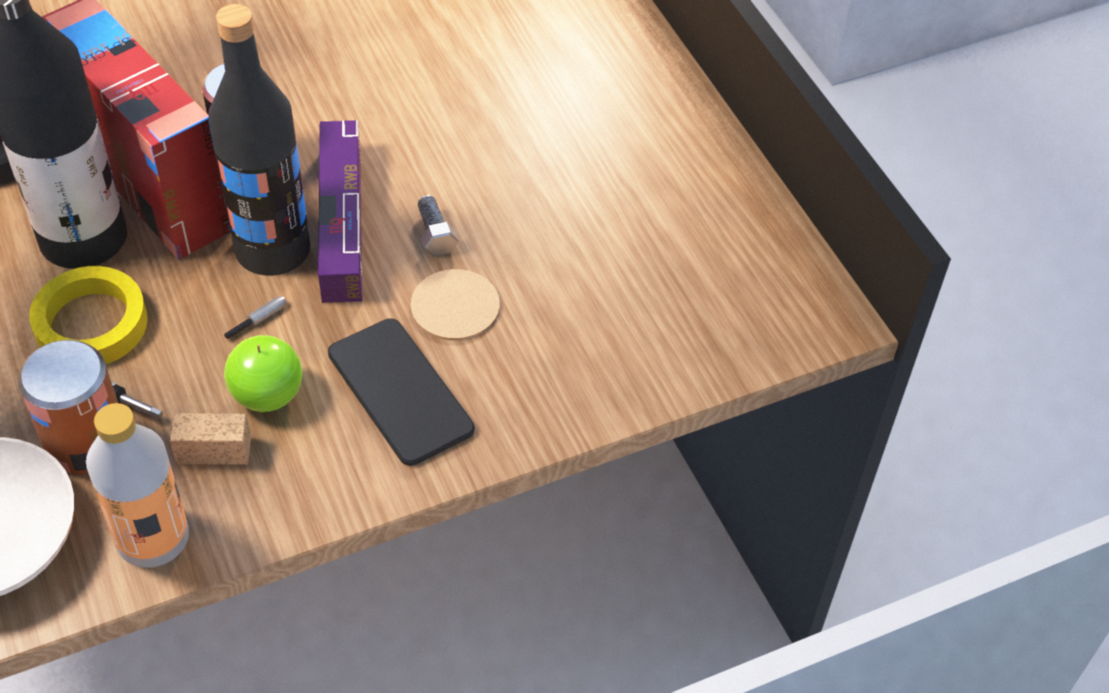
Please report the distance between the lens and the bottle seen at (256,155). Its depth is about 4.7 feet.
Compute the depth of the surface at (731,172) in camera coordinates. About 5.5 feet from the camera.
Based on this photo, what's the distance between the box seen at (340,212) and the plug seen at (258,315)? About 0.4 feet, straight-line.
